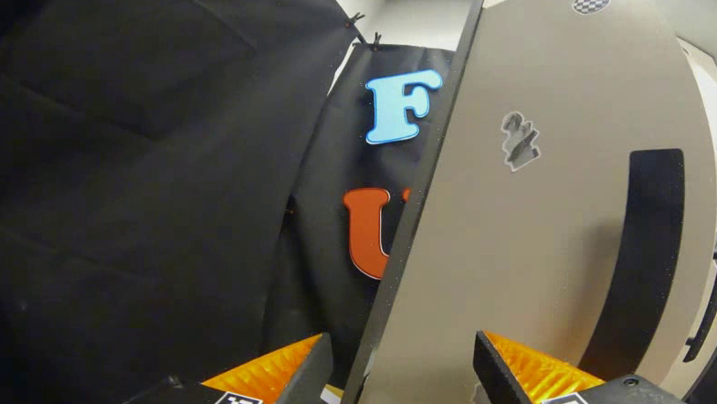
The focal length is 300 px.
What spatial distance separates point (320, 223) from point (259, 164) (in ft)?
0.849

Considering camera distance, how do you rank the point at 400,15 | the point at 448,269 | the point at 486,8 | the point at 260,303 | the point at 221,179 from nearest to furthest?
the point at 448,269 → the point at 486,8 → the point at 221,179 → the point at 260,303 → the point at 400,15

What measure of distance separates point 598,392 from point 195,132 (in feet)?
2.483

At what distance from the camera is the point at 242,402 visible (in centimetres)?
6.9

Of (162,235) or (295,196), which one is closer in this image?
(162,235)

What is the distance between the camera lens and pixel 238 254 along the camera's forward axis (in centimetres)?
72.4

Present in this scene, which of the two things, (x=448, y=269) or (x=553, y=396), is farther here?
(x=448, y=269)

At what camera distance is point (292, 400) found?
86 mm

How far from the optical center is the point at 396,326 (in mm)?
241

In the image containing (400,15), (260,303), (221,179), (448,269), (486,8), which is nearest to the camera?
(448,269)

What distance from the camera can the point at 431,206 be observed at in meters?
0.257

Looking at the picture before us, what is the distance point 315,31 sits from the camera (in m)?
0.802

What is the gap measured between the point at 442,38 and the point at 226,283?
1.793 m

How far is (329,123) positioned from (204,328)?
0.789 metres

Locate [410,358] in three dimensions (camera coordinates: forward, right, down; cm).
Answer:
(22.1, 4.1, 15.7)

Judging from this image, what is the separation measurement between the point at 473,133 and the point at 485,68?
98mm

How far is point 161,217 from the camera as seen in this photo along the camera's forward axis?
55.7cm

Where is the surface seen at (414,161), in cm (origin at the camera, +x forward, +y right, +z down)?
(81.1, 15.6, -13.2)

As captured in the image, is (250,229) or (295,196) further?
(295,196)

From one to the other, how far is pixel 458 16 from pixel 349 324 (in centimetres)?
202.5

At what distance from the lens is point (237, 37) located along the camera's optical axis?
0.589m

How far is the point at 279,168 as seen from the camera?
0.813 metres

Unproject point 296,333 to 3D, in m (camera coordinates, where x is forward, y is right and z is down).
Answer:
(0.828, -0.212, 0.464)
